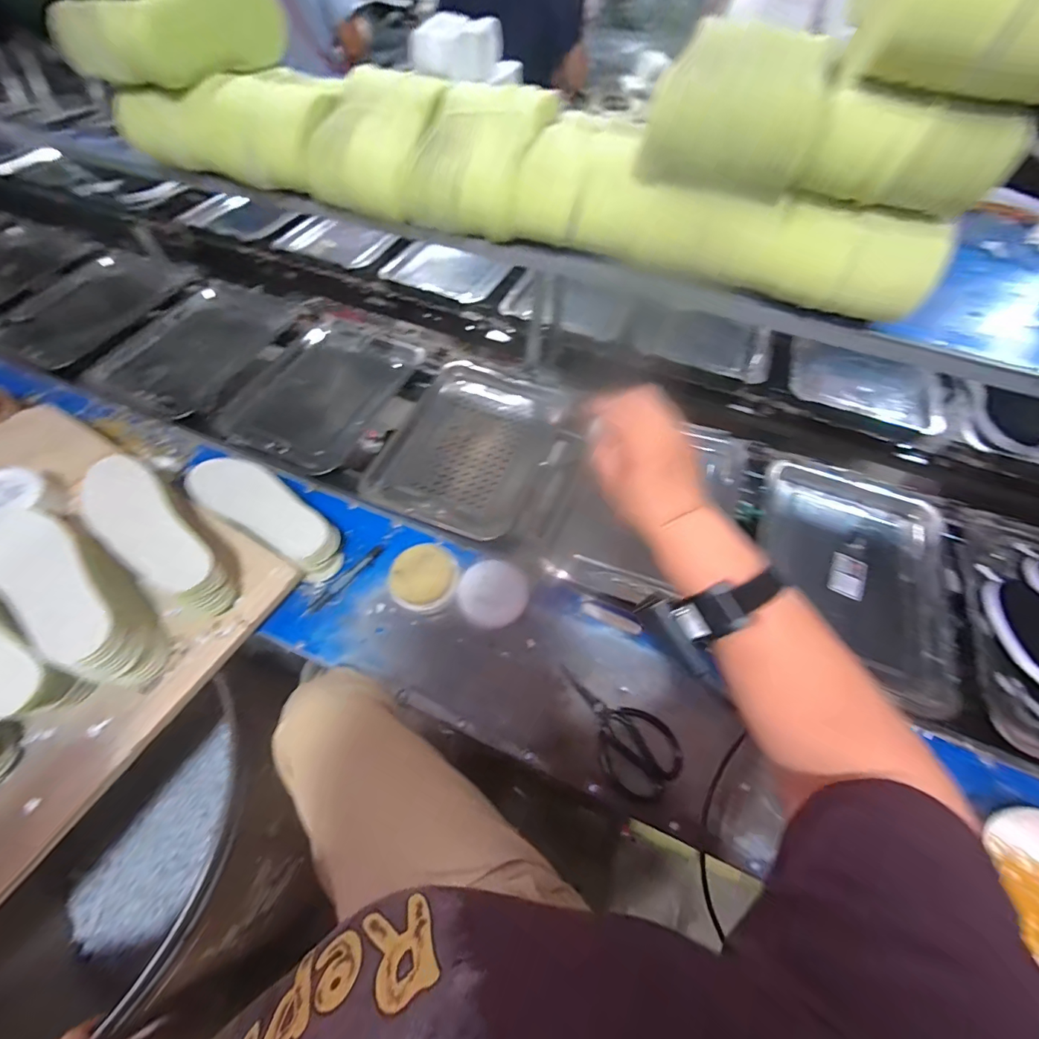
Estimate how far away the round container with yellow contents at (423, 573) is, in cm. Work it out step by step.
Opposite edges: (387, 577), (458, 577)
True size parallel to the image plane ≈ 10.7 cm
Size in pixels = 458 − 387 = 71 px
Focal length ≈ 440 px
Distance = focal length × true size ÷ size in pixels = 440 × 10.7 ÷ 71 = 66.3 cm
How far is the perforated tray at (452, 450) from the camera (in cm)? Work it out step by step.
Opposite edges: (502, 372), (430, 525)
True size parallel to the image plane ≈ 30.5 cm
Size in pixels = √((502 − 430)² + (525 − 372)²) = 169 px
Distance = focal length × true size ÷ size in pixels = 440 × 30.5 ÷ 169 = 79.4 cm
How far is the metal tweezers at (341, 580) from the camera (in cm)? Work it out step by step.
Opposite edges: (307, 612), (382, 544)
True size parallel to the image plane ≈ 15.8 cm
Size in pixels = √((382 − 307)² + (612 − 544)²) = 101 px
Distance = focal length × true size ÷ size in pixels = 440 × 15.8 ÷ 101 = 68.8 cm
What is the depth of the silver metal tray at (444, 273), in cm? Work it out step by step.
Opposite edges: (378, 275), (511, 266)
True size parallel to the image plane ≈ 32.3 cm
Size in pixels = √((511 − 378)² + (275 − 266)²) = 133 px
Distance = focal length × true size ÷ size in pixels = 440 × 32.3 ÷ 133 = 106.9 cm
